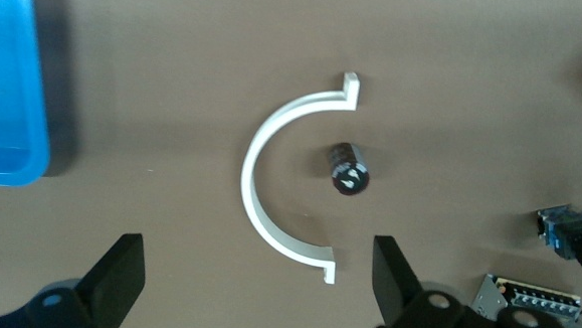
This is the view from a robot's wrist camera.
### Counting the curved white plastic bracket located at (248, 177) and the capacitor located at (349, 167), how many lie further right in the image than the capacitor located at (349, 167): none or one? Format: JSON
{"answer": "none"}

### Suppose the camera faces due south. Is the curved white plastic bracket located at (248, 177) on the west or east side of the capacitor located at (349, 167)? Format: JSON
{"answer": "east"}

